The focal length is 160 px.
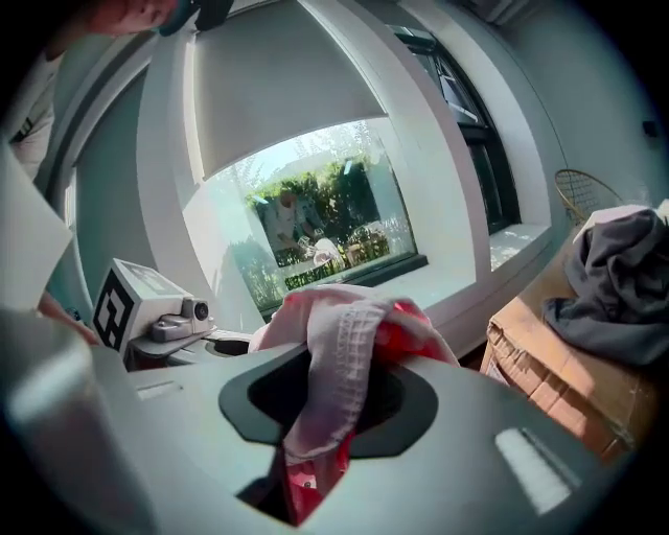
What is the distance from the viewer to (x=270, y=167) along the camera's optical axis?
67.3 centimetres

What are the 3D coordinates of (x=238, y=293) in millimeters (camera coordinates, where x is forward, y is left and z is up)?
(549, 362, -110)

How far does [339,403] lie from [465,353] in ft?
2.45

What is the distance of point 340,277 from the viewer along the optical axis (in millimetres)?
816

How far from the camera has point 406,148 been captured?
512 mm

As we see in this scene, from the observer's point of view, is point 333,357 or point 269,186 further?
point 269,186

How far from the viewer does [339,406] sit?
0.07 m

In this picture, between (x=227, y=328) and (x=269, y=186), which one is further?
(x=269, y=186)

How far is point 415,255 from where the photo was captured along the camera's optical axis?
0.75 m

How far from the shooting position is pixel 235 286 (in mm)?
541

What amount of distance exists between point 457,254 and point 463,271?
6.5 cm

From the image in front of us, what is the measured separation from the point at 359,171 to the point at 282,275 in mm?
647

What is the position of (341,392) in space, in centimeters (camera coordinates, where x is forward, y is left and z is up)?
(7.1, -0.4, -6.9)

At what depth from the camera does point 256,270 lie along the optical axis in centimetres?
77.9

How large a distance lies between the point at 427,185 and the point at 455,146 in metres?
0.18

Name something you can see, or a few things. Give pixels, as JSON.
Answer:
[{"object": "window", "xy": [315, 213]}]

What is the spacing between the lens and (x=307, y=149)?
66.5 cm

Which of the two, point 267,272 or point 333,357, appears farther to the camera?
point 267,272
